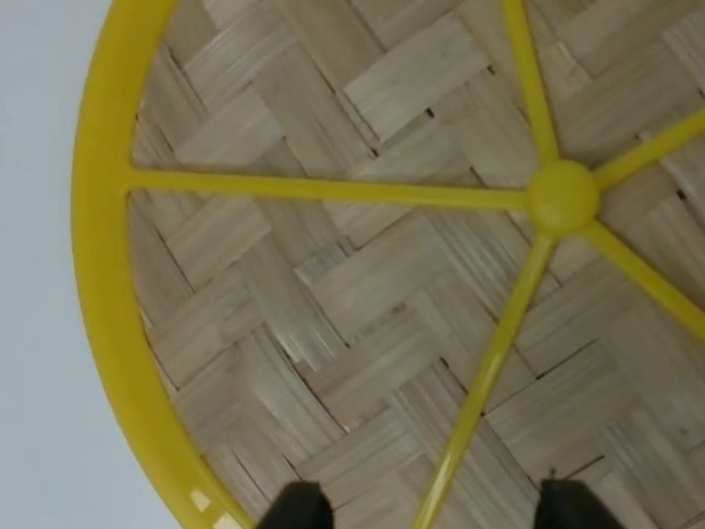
The segment joining point <469, 405> and the lid at <558, 266> has a length of three centimetres.
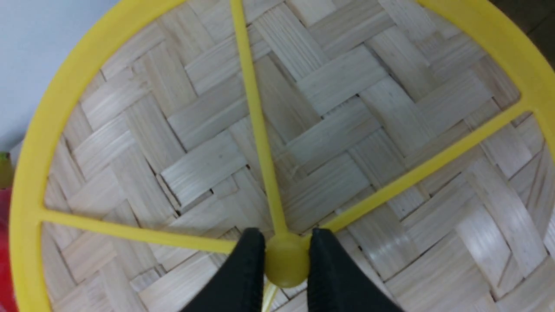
The segment joining the lid at <329, 86> and point <177, 127> has a length of six centimetres.
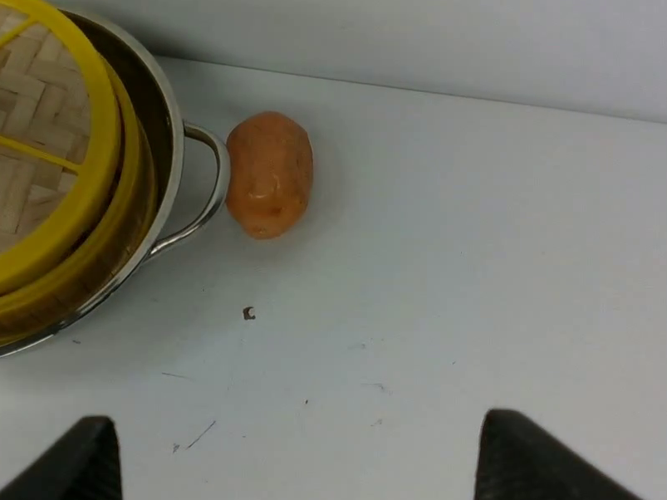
The segment joining the pot at <166, 159> and point <395, 244> has a length of seventeen centimetres.
